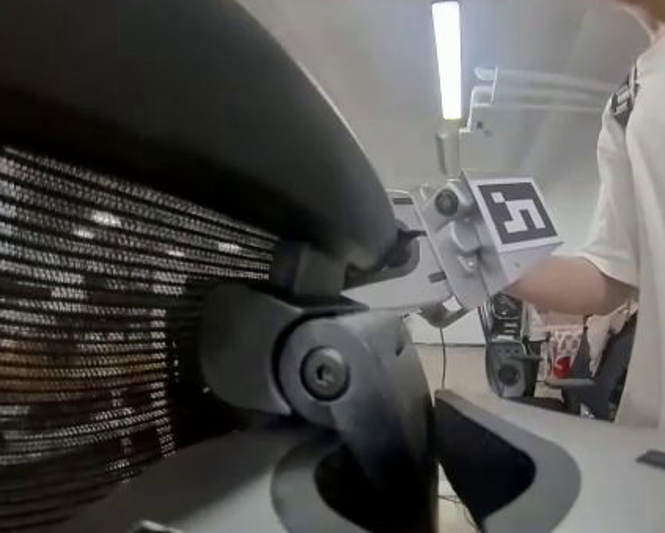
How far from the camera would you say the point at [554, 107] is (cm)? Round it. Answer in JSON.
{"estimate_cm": 139}
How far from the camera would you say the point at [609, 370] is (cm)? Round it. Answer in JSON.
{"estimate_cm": 53}
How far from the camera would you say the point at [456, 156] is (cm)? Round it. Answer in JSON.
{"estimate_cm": 245}
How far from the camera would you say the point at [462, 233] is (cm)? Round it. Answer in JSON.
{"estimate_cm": 14}
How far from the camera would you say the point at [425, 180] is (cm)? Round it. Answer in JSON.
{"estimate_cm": 373}
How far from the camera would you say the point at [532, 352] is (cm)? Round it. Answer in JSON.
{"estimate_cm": 104}
